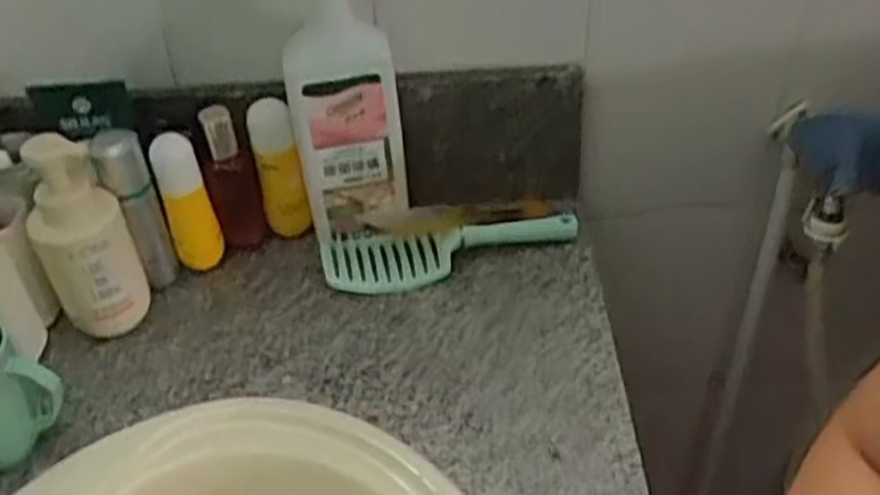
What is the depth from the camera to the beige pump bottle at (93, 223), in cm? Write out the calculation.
Opposite edges: (38, 134), (119, 335)
Actual span parallel to the image plane ≈ 19.3 cm
Span in the image = √((119 − 38)² + (335 − 134)²) = 217 px
Focal length ≈ 890 px
Distance from the camera = focal length × actual span ÷ span in the image = 890 × 19.3 ÷ 217 = 79.2 cm
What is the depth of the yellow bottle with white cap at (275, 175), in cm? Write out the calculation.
Opposite edges: (263, 97), (293, 237)
Actual span parallel to the image plane ≈ 14.3 cm
Span in the image = √((293 − 263)² + (237 − 97)²) = 143 px
Distance from the camera = focal length × actual span ÷ span in the image = 890 × 14.3 ÷ 143 = 89.0 cm
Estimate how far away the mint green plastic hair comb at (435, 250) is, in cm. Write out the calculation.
Opposite edges: (321, 262), (577, 237)
Actual span parallel to the image plane ≈ 25.0 cm
Span in the image = √((577 − 321)² + (262 − 237)²) = 257 px
Distance from the camera = focal length × actual span ÷ span in the image = 890 × 25.0 ÷ 257 = 86.6 cm
